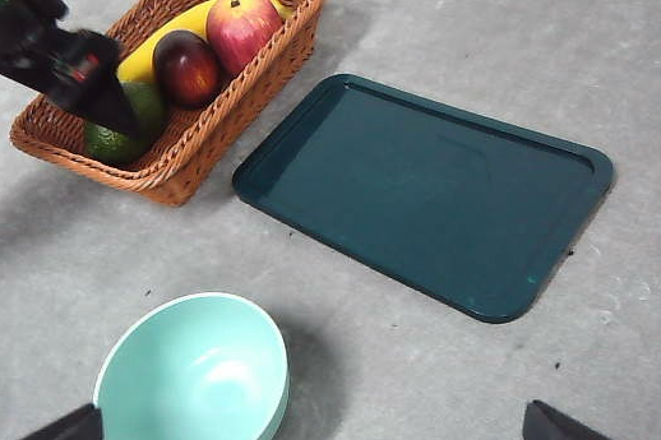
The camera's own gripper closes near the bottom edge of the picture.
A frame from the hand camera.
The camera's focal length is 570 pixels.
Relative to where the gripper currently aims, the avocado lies 0.171 m to the left and 0.004 m up.
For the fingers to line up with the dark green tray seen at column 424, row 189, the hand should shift 0.086 m to the right.
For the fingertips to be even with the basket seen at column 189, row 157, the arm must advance 0.353 m.
